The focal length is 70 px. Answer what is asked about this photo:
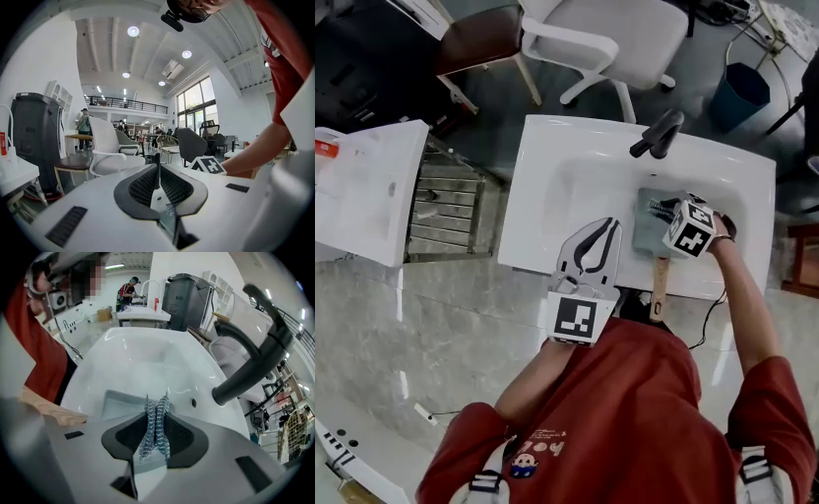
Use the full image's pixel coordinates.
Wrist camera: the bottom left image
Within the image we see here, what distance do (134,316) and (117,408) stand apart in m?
0.692

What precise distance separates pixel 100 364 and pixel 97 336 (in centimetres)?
263.9

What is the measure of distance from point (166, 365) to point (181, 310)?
916 millimetres

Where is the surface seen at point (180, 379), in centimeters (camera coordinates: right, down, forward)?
(6.7, 0.6, 21.7)

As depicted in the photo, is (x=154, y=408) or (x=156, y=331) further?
(x=156, y=331)

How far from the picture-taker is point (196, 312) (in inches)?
27.34

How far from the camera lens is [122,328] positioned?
0.285 m

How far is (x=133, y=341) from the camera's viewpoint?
261 millimetres

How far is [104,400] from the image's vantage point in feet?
0.433

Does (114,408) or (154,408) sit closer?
(154,408)

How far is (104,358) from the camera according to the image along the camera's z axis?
18.4cm

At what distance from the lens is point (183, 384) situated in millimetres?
199

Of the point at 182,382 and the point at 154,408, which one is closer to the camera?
the point at 154,408

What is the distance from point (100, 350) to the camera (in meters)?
0.186

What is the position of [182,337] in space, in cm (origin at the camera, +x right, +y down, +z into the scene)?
(10.8, -17.6, 29.7)

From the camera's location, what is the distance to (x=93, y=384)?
0.131 meters

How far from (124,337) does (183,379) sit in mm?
258
